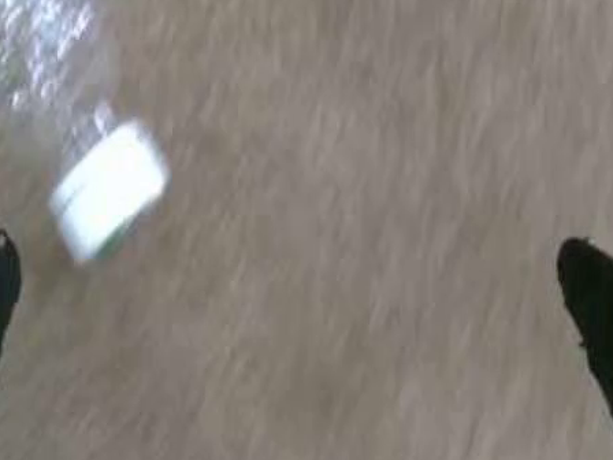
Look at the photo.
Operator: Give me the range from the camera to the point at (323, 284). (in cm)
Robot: 18.1cm.
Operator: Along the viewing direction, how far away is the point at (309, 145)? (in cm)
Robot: 18.4cm.
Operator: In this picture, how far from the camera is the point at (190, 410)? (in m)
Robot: 0.171m.
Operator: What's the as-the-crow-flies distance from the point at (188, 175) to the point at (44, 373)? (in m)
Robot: 0.054m.
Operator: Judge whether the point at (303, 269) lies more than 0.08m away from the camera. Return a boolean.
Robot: True
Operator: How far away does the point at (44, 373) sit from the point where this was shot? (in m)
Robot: 0.166m.
